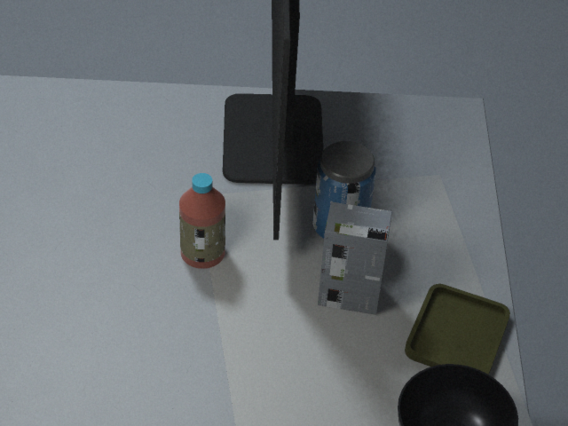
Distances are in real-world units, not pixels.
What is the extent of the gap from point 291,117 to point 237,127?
0.120 meters

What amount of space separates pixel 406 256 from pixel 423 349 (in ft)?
0.608

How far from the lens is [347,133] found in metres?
2.052

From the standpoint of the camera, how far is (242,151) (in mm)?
1994

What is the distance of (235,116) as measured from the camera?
6.742 feet

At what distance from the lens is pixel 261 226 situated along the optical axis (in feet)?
6.189

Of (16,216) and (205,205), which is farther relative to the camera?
(16,216)

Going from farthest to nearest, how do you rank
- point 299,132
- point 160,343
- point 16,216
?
point 299,132
point 16,216
point 160,343

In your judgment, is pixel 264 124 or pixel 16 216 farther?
pixel 264 124

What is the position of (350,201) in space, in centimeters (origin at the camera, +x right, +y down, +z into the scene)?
(10.0, -1.8, 179.2)

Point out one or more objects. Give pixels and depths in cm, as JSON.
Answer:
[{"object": "jar", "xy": [343, 179], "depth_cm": 176.6}, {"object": "monitor", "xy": [256, 121], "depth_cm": 204.9}]

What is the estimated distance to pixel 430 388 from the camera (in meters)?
1.638

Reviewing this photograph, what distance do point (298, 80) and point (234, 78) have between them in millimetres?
175

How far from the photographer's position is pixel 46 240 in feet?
6.060

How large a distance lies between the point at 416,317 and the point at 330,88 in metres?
1.550

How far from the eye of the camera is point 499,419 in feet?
5.287

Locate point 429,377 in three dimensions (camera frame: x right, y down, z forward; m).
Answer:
(0.201, 0.227, 1.630)

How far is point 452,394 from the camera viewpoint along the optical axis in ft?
5.399
